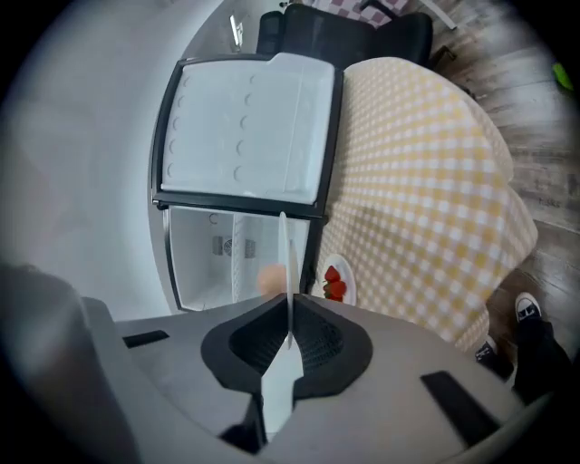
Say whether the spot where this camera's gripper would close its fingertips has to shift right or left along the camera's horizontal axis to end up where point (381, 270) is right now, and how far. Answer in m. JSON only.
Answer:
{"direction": "right", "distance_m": 0.138}

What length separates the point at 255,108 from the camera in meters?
0.24

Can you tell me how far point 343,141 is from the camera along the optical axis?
11.54 inches

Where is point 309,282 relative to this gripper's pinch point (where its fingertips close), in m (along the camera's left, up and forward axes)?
(-0.069, -0.125, 0.344)

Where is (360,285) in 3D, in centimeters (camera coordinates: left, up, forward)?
(-12.1, -9.6, 21.6)

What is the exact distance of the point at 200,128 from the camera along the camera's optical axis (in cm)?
24.0

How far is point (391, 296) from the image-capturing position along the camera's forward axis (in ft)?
0.48

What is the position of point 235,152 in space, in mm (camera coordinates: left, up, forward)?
(127, 175, 271)

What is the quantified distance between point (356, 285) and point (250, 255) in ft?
1.61

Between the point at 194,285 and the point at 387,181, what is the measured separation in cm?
69.2

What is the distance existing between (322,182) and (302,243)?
194 mm

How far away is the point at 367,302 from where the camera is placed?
190 mm

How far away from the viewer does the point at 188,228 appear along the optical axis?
422mm

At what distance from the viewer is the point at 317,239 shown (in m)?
0.43

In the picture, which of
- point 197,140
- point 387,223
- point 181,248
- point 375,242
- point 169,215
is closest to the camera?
point 387,223

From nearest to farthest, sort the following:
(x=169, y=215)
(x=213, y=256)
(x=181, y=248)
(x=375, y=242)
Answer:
1. (x=375, y=242)
2. (x=169, y=215)
3. (x=181, y=248)
4. (x=213, y=256)

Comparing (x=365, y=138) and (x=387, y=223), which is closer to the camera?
(x=387, y=223)

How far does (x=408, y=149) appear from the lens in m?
0.13

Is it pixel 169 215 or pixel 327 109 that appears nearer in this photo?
pixel 327 109

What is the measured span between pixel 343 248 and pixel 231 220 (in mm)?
466

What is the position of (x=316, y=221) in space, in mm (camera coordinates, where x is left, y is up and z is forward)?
(-72, 25, 386)

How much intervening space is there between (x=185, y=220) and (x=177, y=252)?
111 millimetres

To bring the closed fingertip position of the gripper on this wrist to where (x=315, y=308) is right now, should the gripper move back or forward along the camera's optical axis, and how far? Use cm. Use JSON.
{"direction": "back", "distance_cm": 2.4}

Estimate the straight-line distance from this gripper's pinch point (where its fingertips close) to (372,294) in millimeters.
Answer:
161

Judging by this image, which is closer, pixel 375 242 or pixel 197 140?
pixel 375 242

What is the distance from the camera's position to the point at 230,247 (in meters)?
0.58

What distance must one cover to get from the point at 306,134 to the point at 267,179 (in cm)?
12.8
